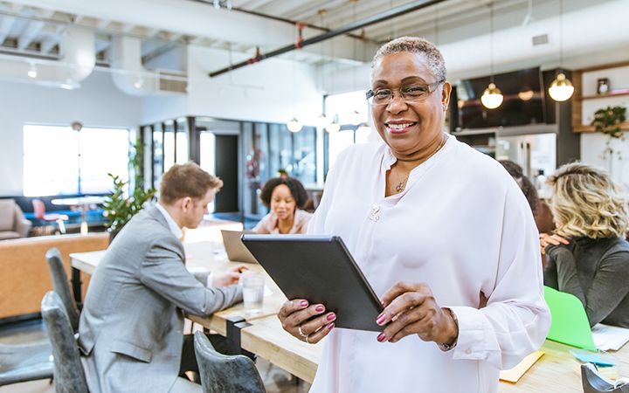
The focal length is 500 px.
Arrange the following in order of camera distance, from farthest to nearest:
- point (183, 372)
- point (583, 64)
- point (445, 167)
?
1. point (583, 64)
2. point (183, 372)
3. point (445, 167)

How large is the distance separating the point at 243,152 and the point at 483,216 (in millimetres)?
9904

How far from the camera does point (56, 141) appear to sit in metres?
11.2

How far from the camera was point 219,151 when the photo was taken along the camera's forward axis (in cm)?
1070

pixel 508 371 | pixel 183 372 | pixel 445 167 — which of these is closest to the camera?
pixel 445 167

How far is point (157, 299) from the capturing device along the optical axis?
2.15 metres

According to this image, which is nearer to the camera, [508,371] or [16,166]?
[508,371]

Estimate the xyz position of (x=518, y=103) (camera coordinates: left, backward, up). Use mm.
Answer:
(-3142, -7625, 1433)

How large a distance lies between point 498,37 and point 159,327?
20.4 ft

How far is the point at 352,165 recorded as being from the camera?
1.25 metres

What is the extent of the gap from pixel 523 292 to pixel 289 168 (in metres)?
10.2

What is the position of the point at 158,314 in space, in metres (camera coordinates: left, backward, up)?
(0.68, -2.15, -0.52)

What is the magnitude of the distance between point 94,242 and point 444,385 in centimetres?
454

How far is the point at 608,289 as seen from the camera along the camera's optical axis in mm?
1885

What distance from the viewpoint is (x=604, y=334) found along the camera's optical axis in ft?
5.89

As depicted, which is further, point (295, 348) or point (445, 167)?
point (295, 348)

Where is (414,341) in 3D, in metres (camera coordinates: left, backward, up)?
(-0.21, -1.04, -0.30)

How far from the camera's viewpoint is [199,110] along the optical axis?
9617 mm

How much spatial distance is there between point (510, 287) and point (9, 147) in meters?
11.7

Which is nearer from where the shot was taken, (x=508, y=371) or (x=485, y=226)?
(x=485, y=226)

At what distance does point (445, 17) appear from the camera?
8.53 metres

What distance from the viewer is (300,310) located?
1031mm

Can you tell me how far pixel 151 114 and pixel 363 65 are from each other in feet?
16.6
